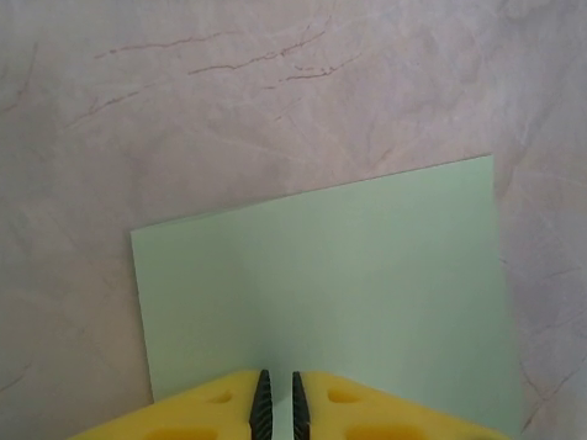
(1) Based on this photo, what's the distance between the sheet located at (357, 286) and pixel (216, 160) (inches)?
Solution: About 1.7 in.
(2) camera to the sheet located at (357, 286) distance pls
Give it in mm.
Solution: About 105 mm.
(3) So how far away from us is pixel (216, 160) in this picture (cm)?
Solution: About 8.2 cm.
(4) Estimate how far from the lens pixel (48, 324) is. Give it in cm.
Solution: About 7.0 cm.
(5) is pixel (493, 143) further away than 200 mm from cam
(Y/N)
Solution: N.
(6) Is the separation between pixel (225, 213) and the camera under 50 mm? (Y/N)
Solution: N.
